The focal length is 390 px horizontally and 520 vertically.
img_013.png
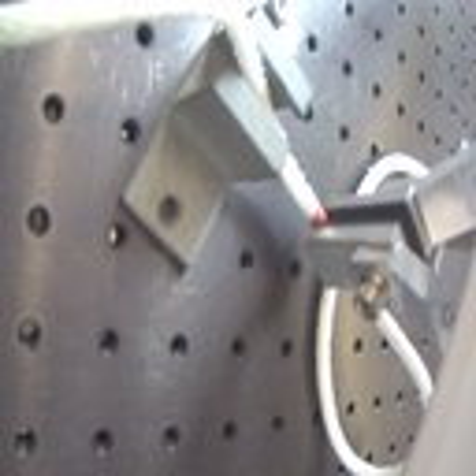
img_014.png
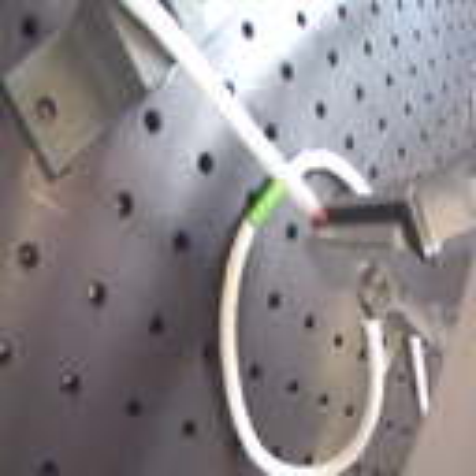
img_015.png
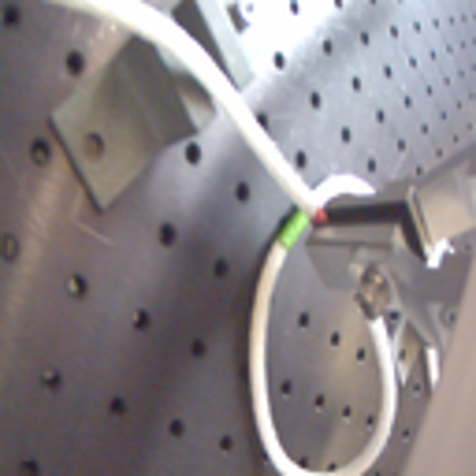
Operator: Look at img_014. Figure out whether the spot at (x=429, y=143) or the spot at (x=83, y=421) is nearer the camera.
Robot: spot at (x=83, y=421)
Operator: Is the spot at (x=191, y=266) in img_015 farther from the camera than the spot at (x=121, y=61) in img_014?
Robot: Yes
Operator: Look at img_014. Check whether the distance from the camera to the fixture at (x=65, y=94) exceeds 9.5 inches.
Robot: No
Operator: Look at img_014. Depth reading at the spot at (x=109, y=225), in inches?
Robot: 5
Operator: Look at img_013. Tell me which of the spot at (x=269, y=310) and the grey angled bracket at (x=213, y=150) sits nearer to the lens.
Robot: grey angled bracket at (x=213, y=150)
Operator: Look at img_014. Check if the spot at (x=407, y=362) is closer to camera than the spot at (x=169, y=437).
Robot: No
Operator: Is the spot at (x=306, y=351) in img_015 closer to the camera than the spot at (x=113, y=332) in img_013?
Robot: No
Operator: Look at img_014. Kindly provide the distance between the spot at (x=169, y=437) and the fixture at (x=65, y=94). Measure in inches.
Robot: 4
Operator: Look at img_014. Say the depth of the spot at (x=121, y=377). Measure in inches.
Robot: 5
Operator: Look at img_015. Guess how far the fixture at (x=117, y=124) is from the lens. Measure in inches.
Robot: 5
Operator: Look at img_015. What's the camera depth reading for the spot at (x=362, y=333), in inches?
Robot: 8
